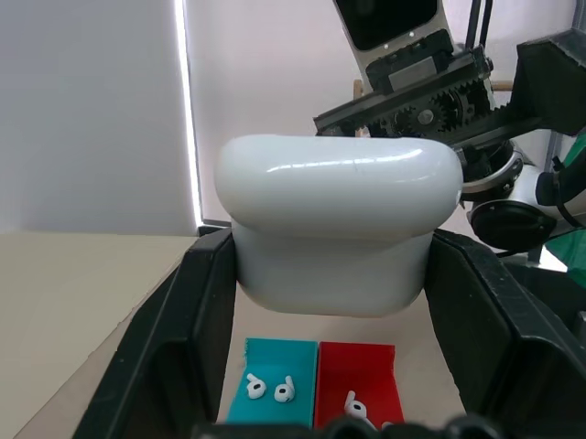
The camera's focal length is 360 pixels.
- Looking at this photo, what's the depth of the spot at pixel [385, 290]?
- Around 8.9 cm.
- Guess how far the spot at pixel [409, 208] is from the lens.
- Around 7.2 cm.
- the depth at the spot at pixel [433, 212]?
- Around 7.2 cm.
- How much further from the lens than the spot at pixel [449, 171] is the spot at pixel [482, 125]?
- Around 7.9 cm.
- Along the viewing direction, how far away is the spot at pixel [474, 406]?
- Around 6.8 cm.
- What distance is the spot at pixel [463, 380] from the camera at?
- Around 7.2 cm.
